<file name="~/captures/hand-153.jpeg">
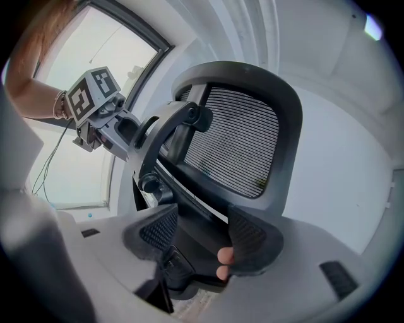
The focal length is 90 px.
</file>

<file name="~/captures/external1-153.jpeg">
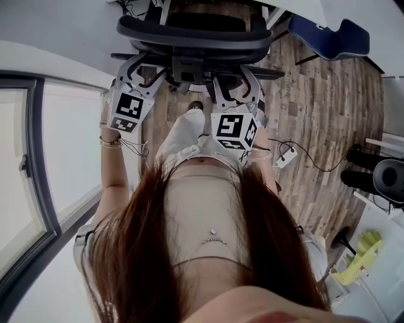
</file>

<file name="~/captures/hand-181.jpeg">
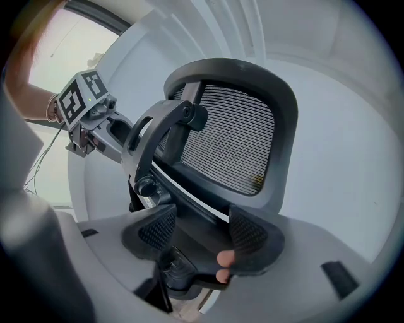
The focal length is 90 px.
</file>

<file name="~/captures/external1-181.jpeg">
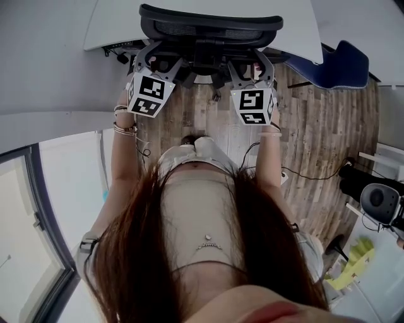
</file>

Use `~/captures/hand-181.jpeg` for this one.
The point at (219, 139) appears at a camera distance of 4.4 inches.
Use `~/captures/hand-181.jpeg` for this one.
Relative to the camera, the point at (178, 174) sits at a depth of 4.5 inches.
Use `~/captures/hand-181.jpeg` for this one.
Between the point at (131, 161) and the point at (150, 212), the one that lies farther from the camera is the point at (131, 161).
